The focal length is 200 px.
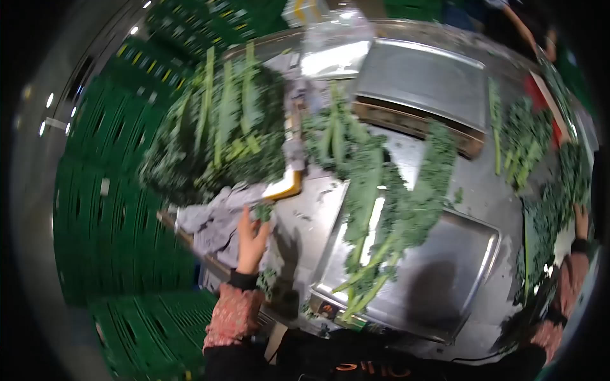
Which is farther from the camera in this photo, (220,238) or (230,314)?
(220,238)

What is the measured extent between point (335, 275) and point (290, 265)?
0.642ft

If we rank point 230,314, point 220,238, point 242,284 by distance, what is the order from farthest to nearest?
point 220,238 > point 242,284 > point 230,314

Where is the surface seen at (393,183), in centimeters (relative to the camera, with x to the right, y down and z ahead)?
(14.8, -1.3, 30.5)

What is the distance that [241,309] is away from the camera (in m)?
0.287

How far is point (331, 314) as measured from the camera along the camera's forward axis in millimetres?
392

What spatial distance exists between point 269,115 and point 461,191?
0.517 meters

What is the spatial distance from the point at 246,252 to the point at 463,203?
0.500 m

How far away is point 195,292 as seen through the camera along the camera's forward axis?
5.298 ft

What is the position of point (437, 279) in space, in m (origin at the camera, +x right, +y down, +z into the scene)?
(0.245, 0.163, 0.275)

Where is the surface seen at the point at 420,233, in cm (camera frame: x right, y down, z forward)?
(17.7, 6.5, 26.1)

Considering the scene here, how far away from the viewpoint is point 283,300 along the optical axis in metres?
0.498

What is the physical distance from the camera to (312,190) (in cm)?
53.0

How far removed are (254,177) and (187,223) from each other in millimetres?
383

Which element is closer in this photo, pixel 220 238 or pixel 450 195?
pixel 450 195

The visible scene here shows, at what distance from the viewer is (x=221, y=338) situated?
0.838 feet

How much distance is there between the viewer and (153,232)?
1.165 m

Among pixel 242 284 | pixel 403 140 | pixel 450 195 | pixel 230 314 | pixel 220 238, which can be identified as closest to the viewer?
pixel 230 314

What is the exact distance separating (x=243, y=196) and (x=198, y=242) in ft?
1.115

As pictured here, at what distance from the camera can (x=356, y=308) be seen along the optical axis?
29.3 cm

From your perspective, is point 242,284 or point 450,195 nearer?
point 242,284

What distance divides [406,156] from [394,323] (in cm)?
38.6

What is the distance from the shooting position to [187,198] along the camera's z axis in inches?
24.78
